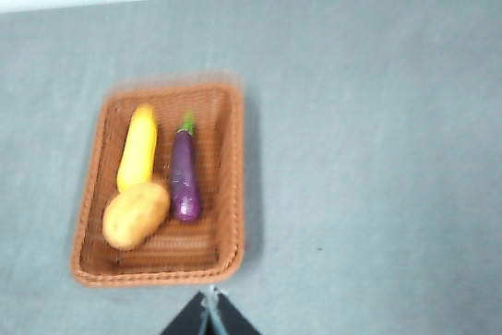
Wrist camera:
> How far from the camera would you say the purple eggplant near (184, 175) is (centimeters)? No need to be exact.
51 cm.
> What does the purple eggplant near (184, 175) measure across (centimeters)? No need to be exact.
3 cm.
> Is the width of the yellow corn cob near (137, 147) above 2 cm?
Yes.
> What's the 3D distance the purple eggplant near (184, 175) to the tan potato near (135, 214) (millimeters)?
79 mm.
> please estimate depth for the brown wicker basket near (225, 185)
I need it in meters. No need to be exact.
0.50 m.
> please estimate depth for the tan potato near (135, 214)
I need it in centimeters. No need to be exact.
47 cm.
